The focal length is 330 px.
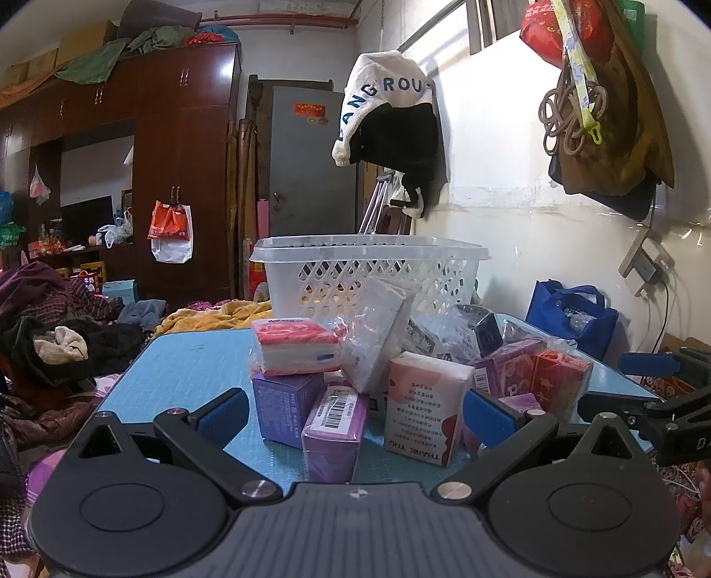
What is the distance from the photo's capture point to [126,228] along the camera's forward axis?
2.098m

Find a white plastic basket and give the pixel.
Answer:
(368,271)

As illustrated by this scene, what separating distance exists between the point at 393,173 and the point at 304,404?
1937mm

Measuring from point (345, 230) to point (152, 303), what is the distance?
1855 millimetres

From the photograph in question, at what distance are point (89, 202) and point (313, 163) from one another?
207.3cm

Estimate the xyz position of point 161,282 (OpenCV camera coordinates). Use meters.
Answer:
(-1.495, -0.248, 2.228)

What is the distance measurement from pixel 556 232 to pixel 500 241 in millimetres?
272

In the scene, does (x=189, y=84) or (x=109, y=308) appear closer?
(x=109, y=308)

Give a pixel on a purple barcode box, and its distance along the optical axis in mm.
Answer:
(333, 431), 183 mm

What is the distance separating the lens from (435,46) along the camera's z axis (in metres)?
1.230

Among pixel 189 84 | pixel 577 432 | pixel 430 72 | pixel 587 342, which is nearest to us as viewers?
pixel 577 432

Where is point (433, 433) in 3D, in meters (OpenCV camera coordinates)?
(0.050, 0.076, 0.201)

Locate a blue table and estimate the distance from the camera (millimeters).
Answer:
(186, 360), 367 millimeters

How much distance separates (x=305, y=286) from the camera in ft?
1.117

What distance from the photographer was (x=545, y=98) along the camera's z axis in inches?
21.53

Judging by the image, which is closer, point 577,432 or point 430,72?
point 577,432

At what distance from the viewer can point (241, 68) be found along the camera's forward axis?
87.06 inches

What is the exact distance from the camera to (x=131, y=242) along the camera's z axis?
2.122 metres

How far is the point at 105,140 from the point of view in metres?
2.023

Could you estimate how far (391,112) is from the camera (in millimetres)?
1287

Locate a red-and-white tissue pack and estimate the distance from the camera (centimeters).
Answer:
[297,347], 21.5 centimeters
